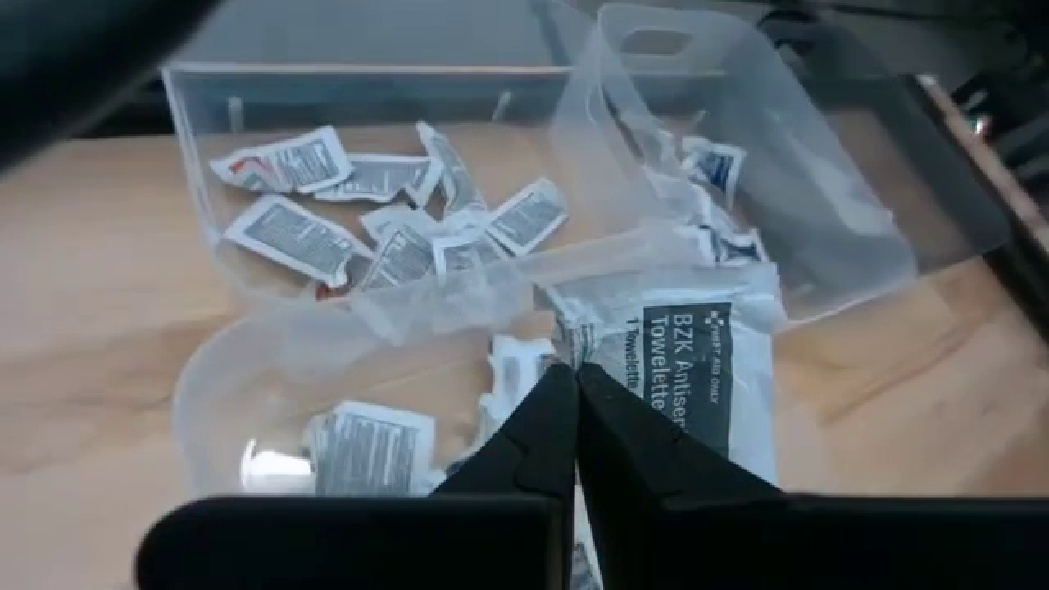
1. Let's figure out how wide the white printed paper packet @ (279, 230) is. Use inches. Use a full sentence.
Measured across, the white printed paper packet @ (279, 230) comes to 1.1 in.
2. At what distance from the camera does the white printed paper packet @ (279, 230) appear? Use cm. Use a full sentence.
From where the picture was taken, the white printed paper packet @ (279, 230) is about 23.6 cm away.
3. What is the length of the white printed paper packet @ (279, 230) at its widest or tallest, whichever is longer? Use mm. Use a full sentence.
Tip to tip, the white printed paper packet @ (279, 230) measures about 51 mm.
